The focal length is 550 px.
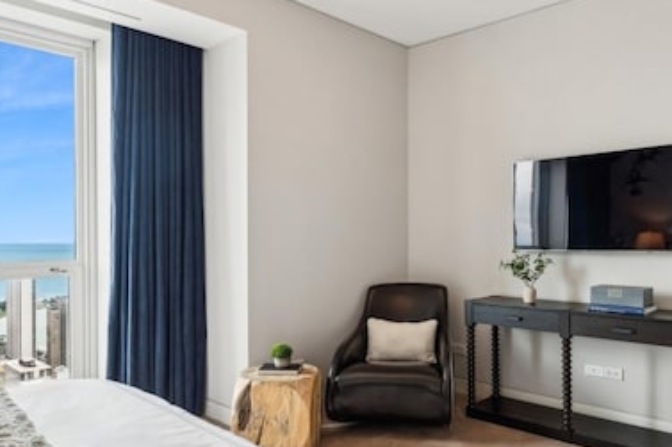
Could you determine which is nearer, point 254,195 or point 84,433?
point 84,433

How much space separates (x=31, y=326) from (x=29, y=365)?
234 mm

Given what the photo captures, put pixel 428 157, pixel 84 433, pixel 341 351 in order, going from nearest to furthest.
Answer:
pixel 84 433, pixel 341 351, pixel 428 157

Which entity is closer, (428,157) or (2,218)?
(2,218)

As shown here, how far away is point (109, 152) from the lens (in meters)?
3.62

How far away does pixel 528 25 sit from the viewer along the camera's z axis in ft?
11.9

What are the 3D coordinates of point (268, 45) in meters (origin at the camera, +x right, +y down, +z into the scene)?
(-0.40, -1.11, 3.58)

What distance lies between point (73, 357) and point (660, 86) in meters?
3.93

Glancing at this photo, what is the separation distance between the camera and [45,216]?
3.66 meters

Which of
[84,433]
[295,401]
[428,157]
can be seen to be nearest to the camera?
[84,433]

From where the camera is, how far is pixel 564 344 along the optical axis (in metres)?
3.08

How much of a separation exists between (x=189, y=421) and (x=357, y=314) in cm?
245

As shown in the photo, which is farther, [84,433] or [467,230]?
[467,230]

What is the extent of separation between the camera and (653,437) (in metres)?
2.86

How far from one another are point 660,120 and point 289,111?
7.48 ft

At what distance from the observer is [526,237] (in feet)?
11.4

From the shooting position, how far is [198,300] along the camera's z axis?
374 cm

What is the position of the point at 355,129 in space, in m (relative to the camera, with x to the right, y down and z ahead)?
(0.16, -0.69, 4.06)

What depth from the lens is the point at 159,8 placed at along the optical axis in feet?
10.6

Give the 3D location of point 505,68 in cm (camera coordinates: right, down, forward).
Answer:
(120, -109, 377)

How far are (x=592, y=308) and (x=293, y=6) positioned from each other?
8.75ft

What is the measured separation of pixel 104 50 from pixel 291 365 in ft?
7.51

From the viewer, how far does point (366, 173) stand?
13.5ft
